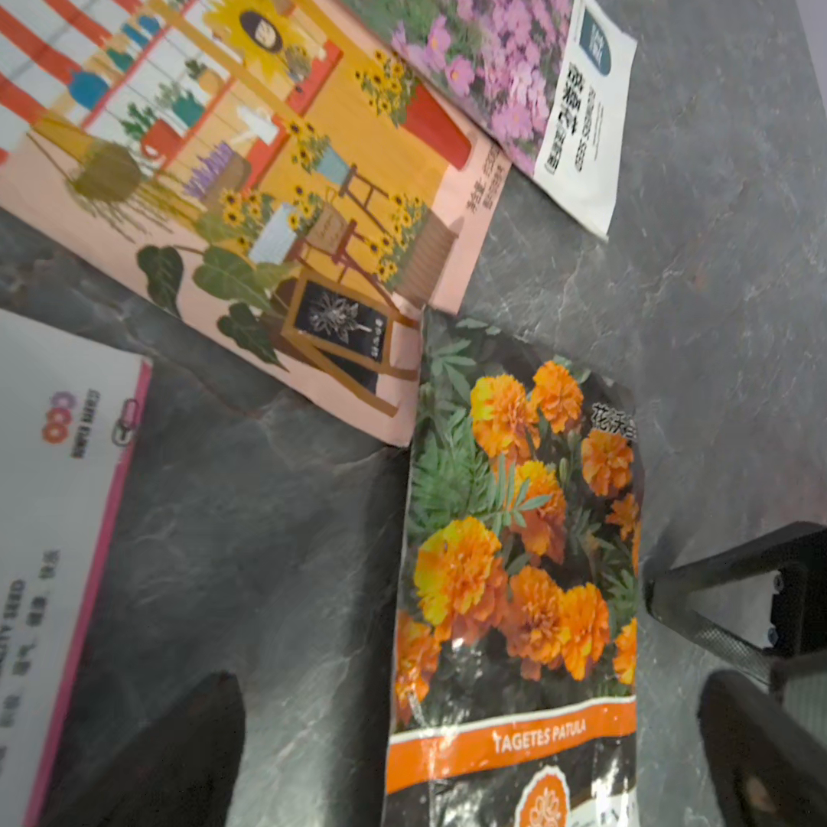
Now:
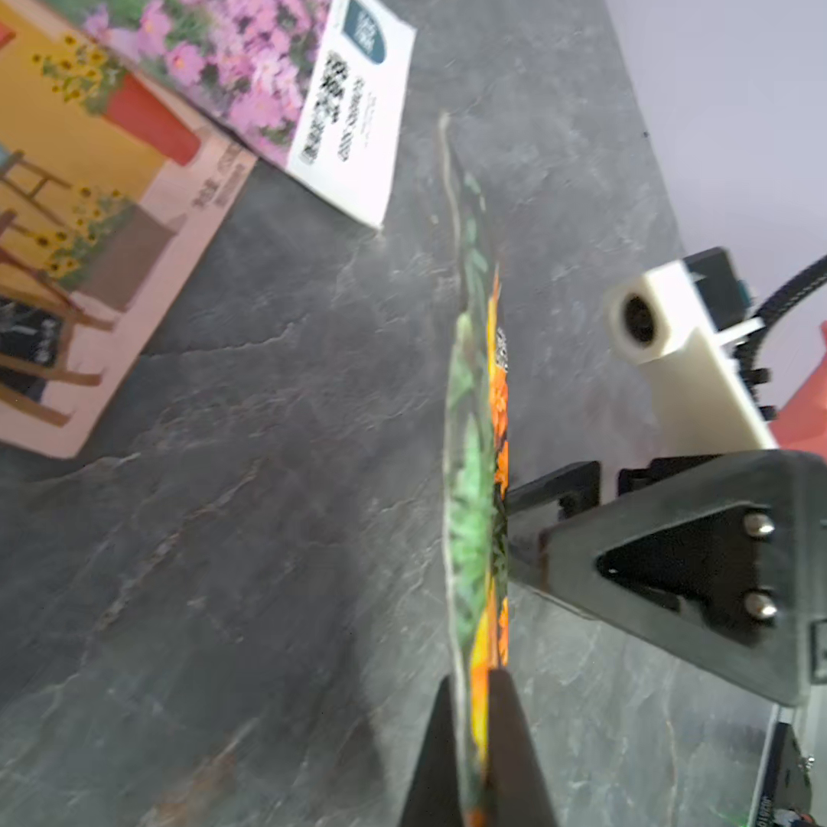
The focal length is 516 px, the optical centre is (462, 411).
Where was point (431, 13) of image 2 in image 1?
[644, 23]
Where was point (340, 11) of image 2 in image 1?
[577, 24]
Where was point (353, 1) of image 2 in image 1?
[587, 14]
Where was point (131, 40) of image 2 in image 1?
[422, 55]
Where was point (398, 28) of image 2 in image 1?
[622, 40]
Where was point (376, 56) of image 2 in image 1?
[604, 67]
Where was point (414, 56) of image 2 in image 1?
[633, 67]
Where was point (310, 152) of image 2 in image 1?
[553, 162]
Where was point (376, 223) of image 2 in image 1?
[603, 234]
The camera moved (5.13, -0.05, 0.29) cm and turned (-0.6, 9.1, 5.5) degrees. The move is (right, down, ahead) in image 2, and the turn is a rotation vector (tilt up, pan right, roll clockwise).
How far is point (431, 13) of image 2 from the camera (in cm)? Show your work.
Same point in image 1: (644, 23)
Lens distortion: small, but non-square pixels can throw off triangulation
Estimated depth ≈ 27.6 cm
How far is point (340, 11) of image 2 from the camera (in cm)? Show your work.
Same point in image 1: (577, 24)
Lens distortion: small, but non-square pixels can throw off triangulation
Estimated depth ≈ 22.1 cm
